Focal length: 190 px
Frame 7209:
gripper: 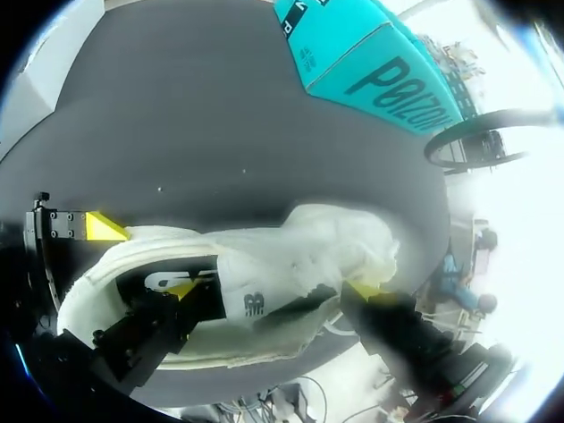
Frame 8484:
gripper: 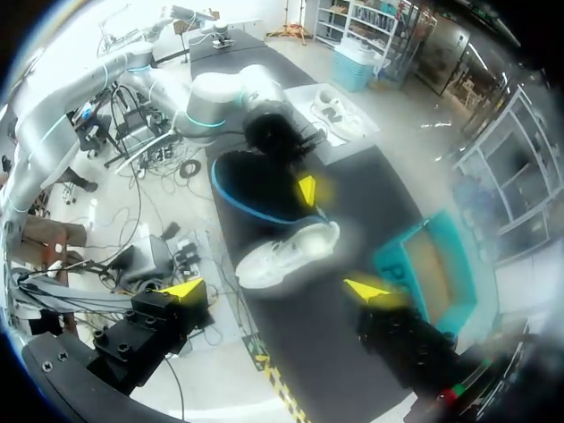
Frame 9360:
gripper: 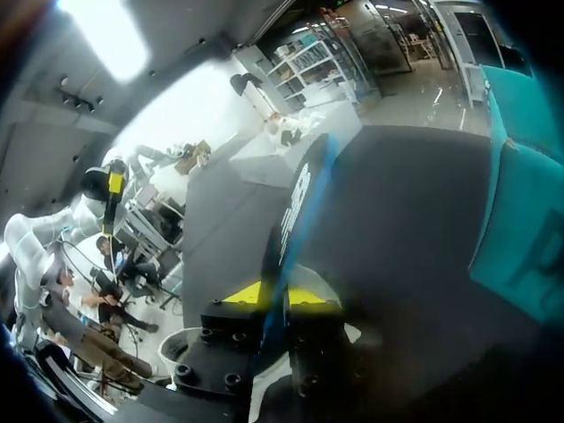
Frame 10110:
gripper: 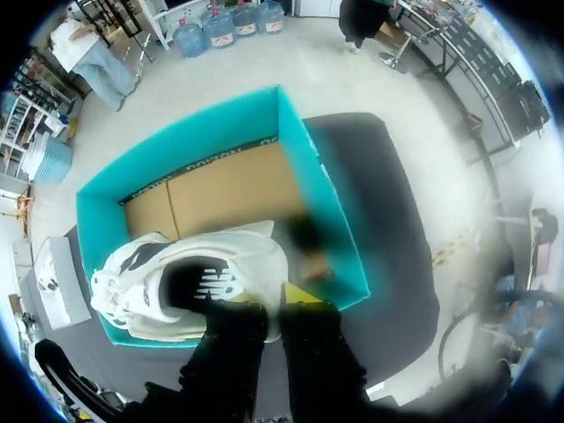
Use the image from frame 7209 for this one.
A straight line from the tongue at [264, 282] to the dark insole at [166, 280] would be 3 inches long.
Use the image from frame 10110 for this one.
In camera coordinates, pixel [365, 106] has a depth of 15 inches.
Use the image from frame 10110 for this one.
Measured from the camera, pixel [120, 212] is 12 inches away.
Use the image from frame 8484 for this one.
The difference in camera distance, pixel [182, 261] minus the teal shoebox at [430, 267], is 21 inches.
